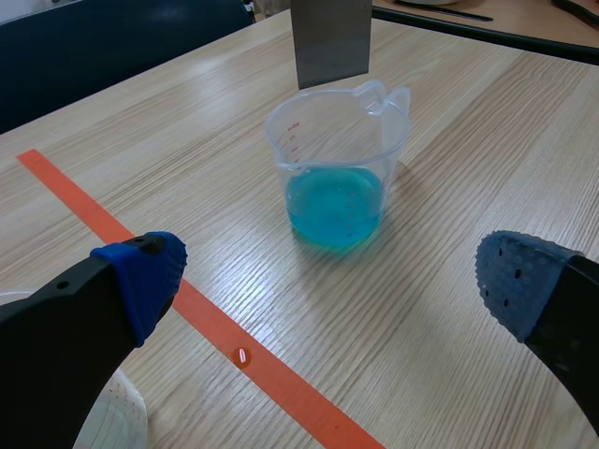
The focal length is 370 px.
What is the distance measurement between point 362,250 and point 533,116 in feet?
0.855

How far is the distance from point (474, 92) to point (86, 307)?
0.457 m

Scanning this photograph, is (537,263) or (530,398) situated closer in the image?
(537,263)

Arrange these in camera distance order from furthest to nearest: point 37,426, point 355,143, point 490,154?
point 490,154
point 355,143
point 37,426

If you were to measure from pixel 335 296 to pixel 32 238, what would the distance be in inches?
10.15

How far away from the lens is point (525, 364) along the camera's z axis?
0.211 metres

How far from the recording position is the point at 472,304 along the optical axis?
239 millimetres

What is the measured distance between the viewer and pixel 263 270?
10.55 inches

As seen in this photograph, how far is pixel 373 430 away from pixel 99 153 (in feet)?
1.202

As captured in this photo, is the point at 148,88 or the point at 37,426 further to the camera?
the point at 148,88

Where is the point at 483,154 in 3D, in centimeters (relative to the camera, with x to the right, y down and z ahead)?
(16.9, -7.2, 34.2)

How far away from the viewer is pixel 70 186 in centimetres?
34.8

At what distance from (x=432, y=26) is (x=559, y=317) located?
24.69 inches

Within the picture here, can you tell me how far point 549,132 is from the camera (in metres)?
0.359

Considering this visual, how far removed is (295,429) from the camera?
0.196 meters

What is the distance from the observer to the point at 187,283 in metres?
0.264

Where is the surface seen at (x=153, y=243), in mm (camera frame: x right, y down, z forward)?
(-39, 3, 96)

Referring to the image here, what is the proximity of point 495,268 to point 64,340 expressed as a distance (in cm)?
10.3

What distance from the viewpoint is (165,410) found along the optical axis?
206 mm

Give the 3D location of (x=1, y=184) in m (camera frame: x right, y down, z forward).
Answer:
(-0.295, -0.046, 0.356)

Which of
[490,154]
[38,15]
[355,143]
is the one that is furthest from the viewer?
[38,15]

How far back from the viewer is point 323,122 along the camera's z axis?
0.283m
